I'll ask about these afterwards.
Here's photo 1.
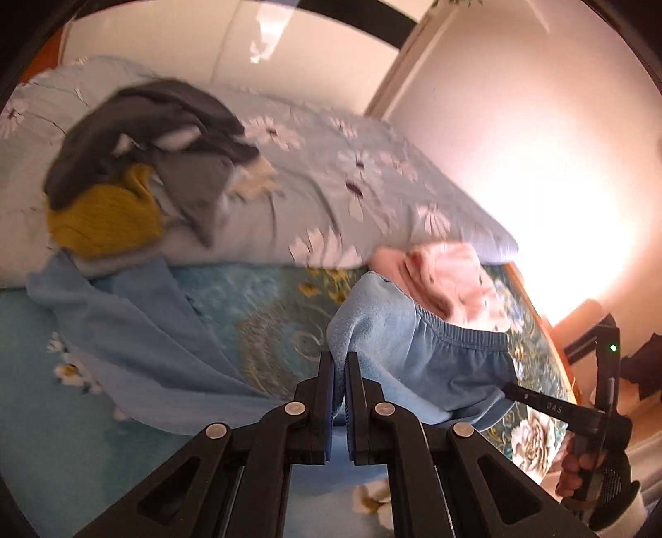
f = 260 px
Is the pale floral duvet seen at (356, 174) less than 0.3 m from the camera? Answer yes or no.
no
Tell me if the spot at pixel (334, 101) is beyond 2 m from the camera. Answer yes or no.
no
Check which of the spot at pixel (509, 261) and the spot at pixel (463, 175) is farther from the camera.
the spot at pixel (463, 175)
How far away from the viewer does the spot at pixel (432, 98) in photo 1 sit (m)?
1.360 m
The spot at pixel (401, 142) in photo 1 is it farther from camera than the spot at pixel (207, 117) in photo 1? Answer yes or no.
yes
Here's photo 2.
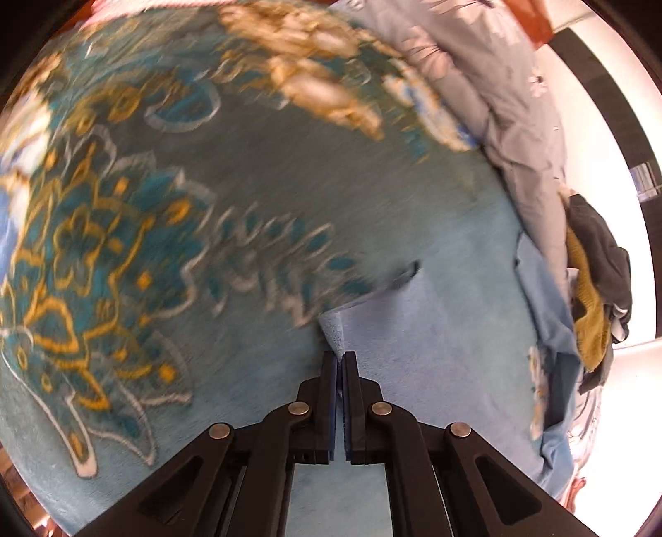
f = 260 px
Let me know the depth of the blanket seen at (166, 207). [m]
0.102 m
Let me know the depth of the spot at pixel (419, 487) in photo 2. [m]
0.044 m
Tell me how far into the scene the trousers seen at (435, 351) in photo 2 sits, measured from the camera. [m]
0.165 m
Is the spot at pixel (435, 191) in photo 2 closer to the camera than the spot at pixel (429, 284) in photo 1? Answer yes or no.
yes
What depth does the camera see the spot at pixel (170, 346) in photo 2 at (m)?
0.092 m
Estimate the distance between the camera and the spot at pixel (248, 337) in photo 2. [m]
0.111 m
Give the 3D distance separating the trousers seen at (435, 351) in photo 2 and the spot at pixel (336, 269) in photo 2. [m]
0.091 m
